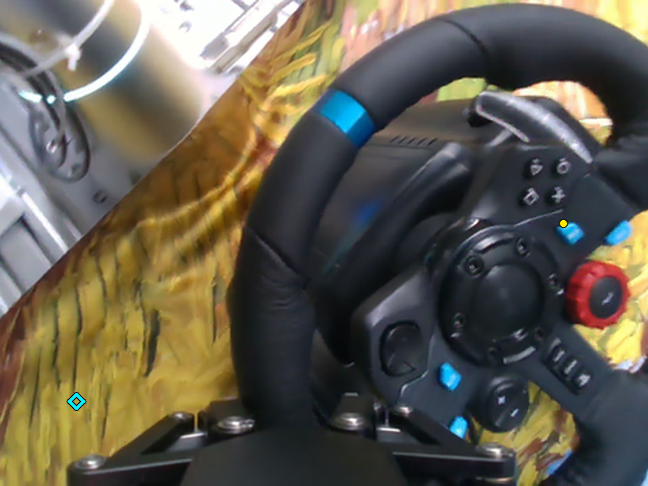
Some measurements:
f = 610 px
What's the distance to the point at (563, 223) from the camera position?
About 289 millimetres.
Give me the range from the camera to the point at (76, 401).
About 484 millimetres.
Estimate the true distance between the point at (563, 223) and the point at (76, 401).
About 390 millimetres.
